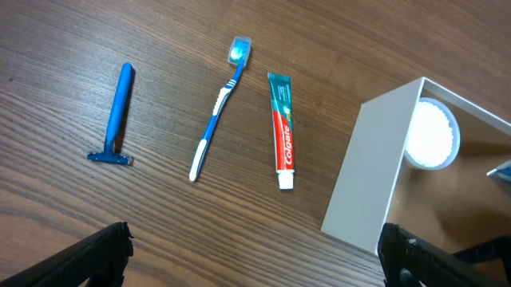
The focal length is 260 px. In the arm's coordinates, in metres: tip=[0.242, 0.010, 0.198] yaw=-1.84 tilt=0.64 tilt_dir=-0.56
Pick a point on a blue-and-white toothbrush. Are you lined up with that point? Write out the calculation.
Blue-and-white toothbrush: pixel (240, 46)
Where the gripper would land if lowered vertically: (215, 199)
Offset right in the picture ≈ 0.023 m
Offset up in the picture ≈ 0.185 m
Picture right, in the arm's axes = (cos(yaw), sin(yaw)) = (cos(-1.84), sin(-1.84)) = (-0.266, -0.964)
Picture up, in the arm's axes = (-sin(yaw), cos(yaw)) = (0.964, -0.266)
Move = offset right · picture right + offset up · picture up = 0.023 · (-0.266, -0.964) + 0.185 · (0.964, -0.266) = (0.172, -0.071) m
Target = tip + move = (0.242, 0.010) + (0.172, -0.071) = (0.414, -0.061) m
Length of the move = √(0.172² + (-0.071)²) = 0.186 m
Lined up (within 0.02 m)? 0.186 ≥ 0.02, so no
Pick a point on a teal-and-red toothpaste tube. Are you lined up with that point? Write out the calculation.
Teal-and-red toothpaste tube: pixel (279, 80)
Where the gripper would land if lowered vertically: (215, 199)
Offset right in the picture ≈ 0.074 m
Offset up in the picture ≈ 0.147 m
Picture right, in the arm's axes = (cos(yaw), sin(yaw)) = (cos(-1.84), sin(-1.84)) = (-0.266, -0.964)
Picture up, in the arm's axes = (-sin(yaw), cos(yaw)) = (0.964, -0.266)
Move = offset right · picture right + offset up · picture up = 0.074 · (-0.266, -0.964) + 0.147 · (0.964, -0.266) = (0.122, -0.110) m
Target = tip + move = (0.242, 0.010) + (0.122, -0.110) = (0.364, -0.100) m
Length of the move = √(0.122² + (-0.110)²) = 0.164 m
Lined up (within 0.02 m)? 0.164 ≥ 0.02, so no
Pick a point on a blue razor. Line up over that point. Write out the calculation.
Blue razor: pixel (107, 156)
Where the gripper would land if lowered vertically: (215, 199)
Offset right in the picture ≈ -0.115 m
Offset up in the picture ≈ 0.045 m
Picture right, in the arm's axes = (cos(yaw), sin(yaw)) = (cos(-1.84), sin(-1.84)) = (-0.266, -0.964)
Picture up, in the arm's axes = (-sin(yaw), cos(yaw)) = (0.964, -0.266)
Move = offset right · picture right + offset up · picture up = -0.115 · (-0.266, -0.964) + 0.045 · (0.964, -0.266) = (0.074, 0.099) m
Target = tip + move = (0.242, 0.010) + (0.074, 0.099) = (0.316, 0.109) m
Length of the move = √(0.074² + 0.099²) = 0.124 m
Lined up to begin with (within 0.02 m)? 0.124 ≥ 0.02, so no
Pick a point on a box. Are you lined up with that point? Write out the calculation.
Box: pixel (445, 203)
Where the gripper would land if lowered vertically: (215, 199)
Offset right in the picture ≈ 0.326 m
Offset up in the picture ≈ -0.006 m
Picture right, in the arm's axes = (cos(yaw), sin(yaw)) = (cos(-1.84), sin(-1.84)) = (-0.266, -0.964)
Picture up, in the arm's axes = (-sin(yaw), cos(yaw)) = (0.964, -0.266)
Move = offset right · picture right + offset up · picture up = 0.326 · (-0.266, -0.964) + (-0.006) · (0.964, -0.266) = (-0.092, -0.313) m
Target = tip + move = (0.242, 0.010) + (-0.092, -0.313) = (0.150, -0.303) m
Length of the move = √((-0.092)² + (-0.313)²) = 0.326 m
Lined up (within 0.02 m)? 0.326 ≥ 0.02, so no
